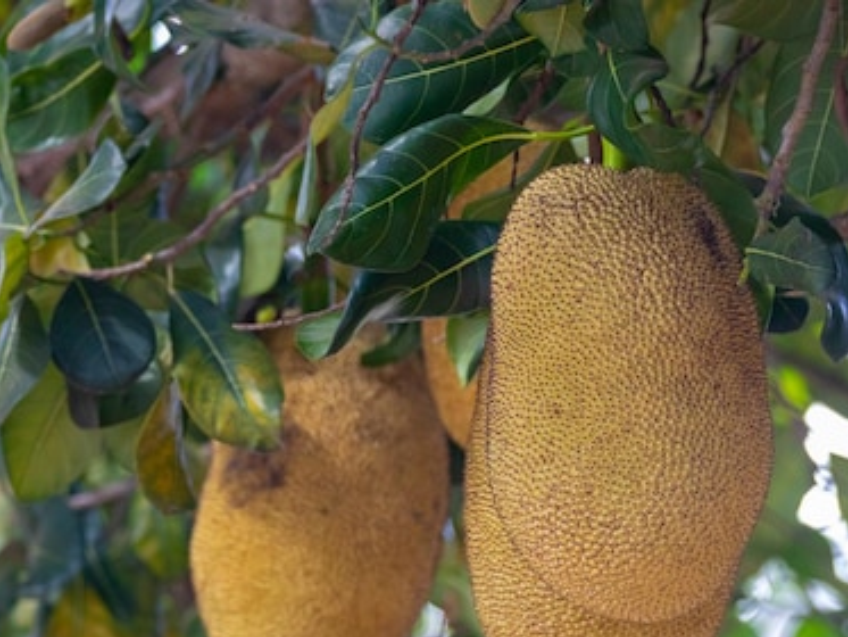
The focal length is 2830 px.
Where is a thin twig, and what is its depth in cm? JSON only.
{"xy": [205, 221], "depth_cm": 219.4}
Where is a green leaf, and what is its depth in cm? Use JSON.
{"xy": [410, 192], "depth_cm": 196.5}
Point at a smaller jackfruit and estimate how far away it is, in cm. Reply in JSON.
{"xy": [323, 533], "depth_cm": 226.5}
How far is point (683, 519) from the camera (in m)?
1.86
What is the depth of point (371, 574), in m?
2.27
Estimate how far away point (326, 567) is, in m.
2.26
